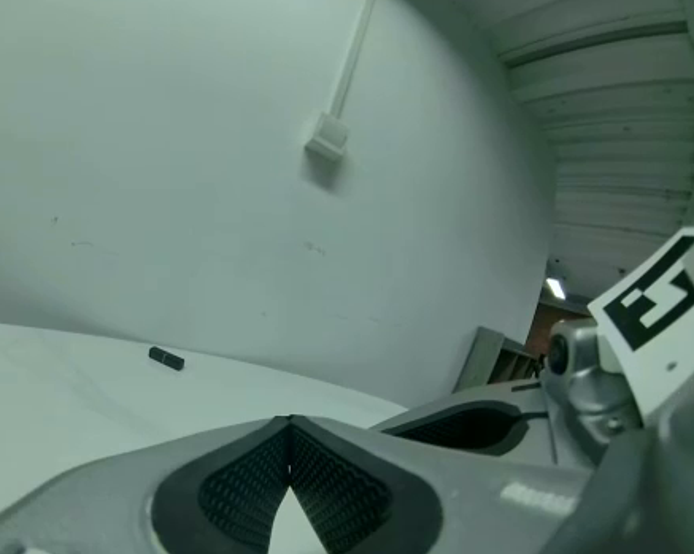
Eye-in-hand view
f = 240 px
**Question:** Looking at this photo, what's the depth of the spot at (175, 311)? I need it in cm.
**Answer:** 42.9 cm

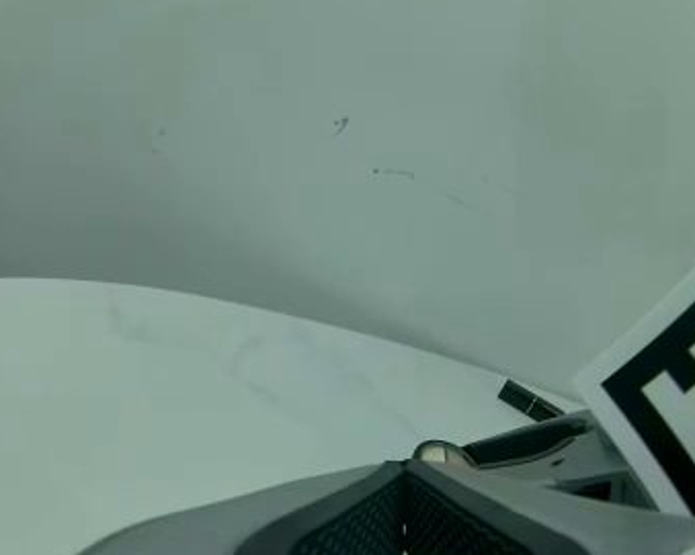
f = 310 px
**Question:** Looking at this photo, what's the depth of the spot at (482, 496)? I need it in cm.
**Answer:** 6.6 cm

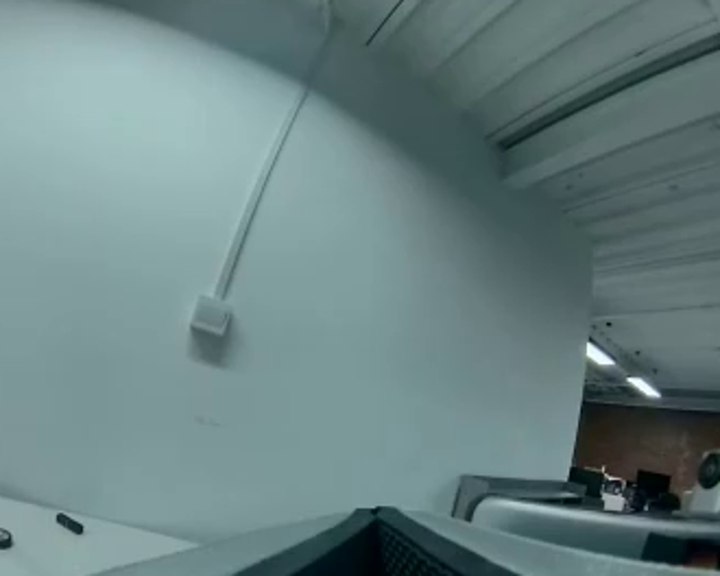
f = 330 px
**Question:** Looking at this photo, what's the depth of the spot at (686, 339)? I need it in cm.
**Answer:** 289.5 cm

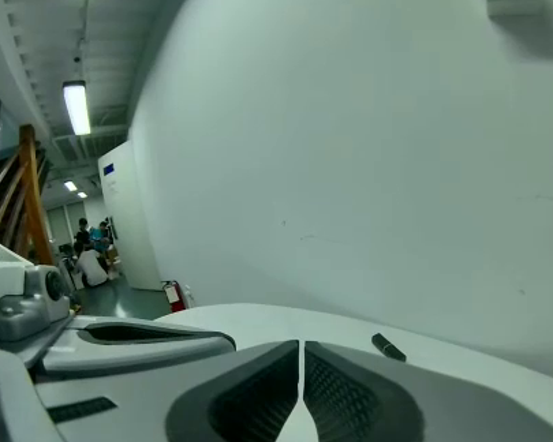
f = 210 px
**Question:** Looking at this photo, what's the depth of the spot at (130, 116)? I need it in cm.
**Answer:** 229.7 cm

